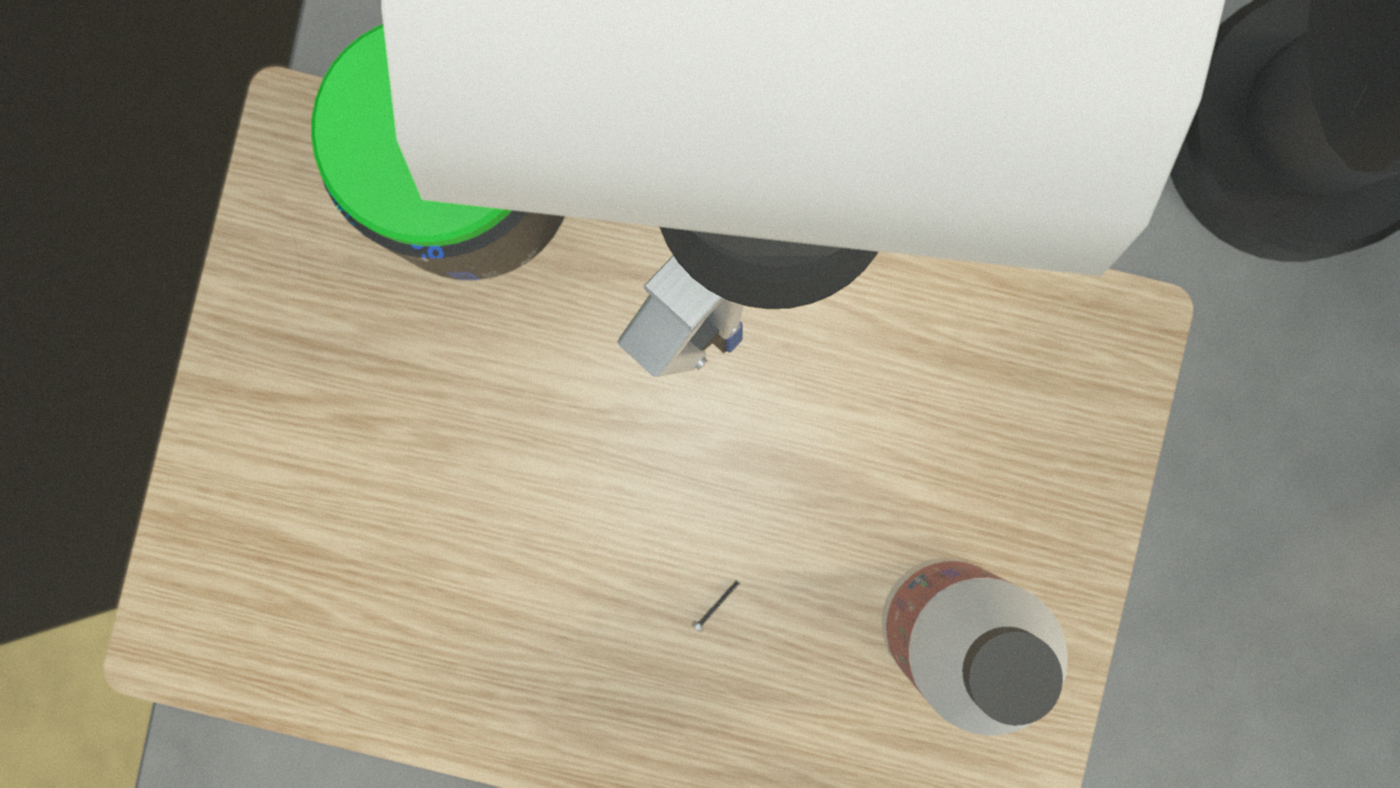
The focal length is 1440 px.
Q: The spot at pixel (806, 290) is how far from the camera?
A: Its depth is about 36 cm.
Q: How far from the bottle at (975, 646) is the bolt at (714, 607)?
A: That's roughly 15 cm.
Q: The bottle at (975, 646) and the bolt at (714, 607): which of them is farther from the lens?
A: The bolt is deeper.
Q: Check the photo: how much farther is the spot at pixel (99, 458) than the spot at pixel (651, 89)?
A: About 104 cm.
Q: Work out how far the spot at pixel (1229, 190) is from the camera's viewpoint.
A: Roughly 56 cm from the viewpoint.
